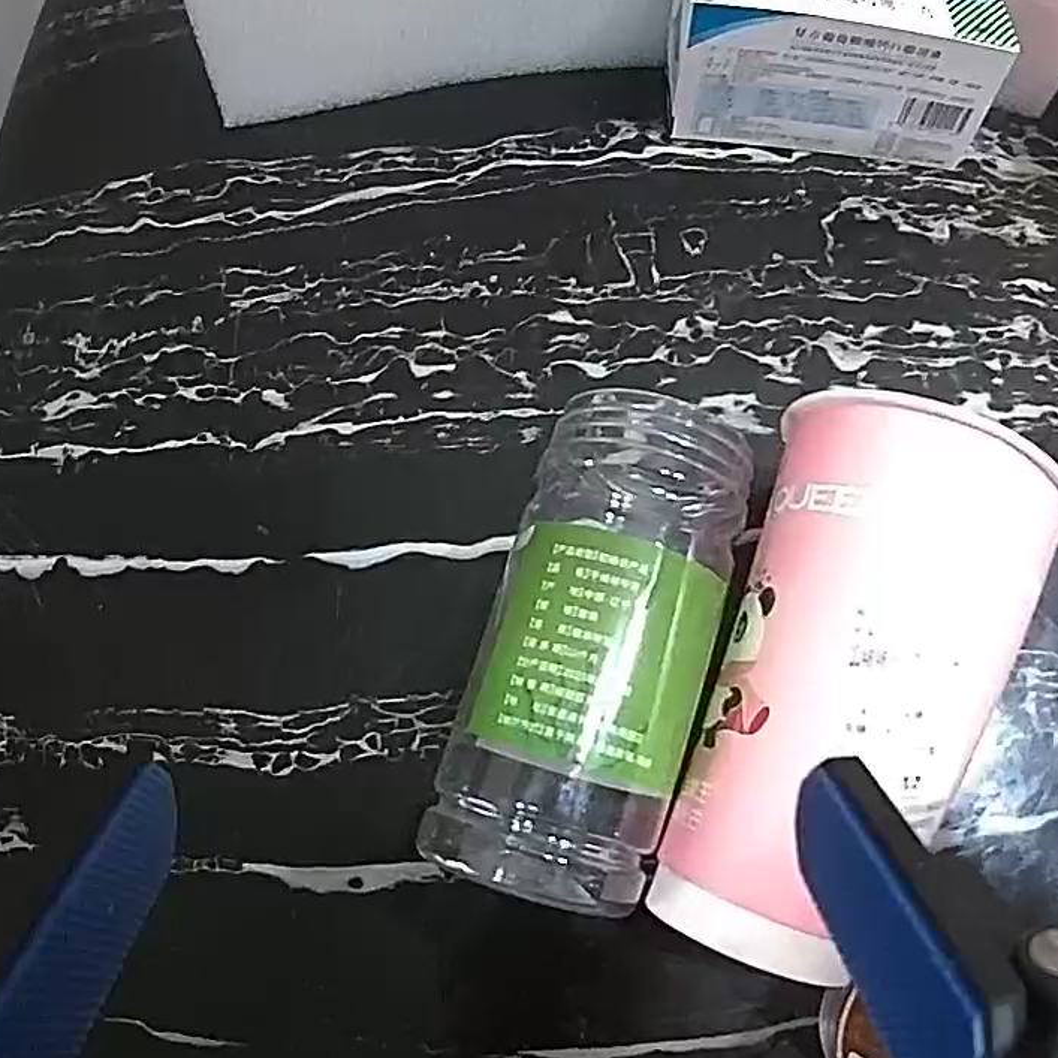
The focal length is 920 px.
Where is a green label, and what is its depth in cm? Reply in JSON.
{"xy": [593, 674], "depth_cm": 21.9}
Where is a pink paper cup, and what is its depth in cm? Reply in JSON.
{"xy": [918, 524], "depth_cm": 20.2}
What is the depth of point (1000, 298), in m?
0.309
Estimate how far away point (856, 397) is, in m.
0.218
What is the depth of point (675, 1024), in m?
0.239
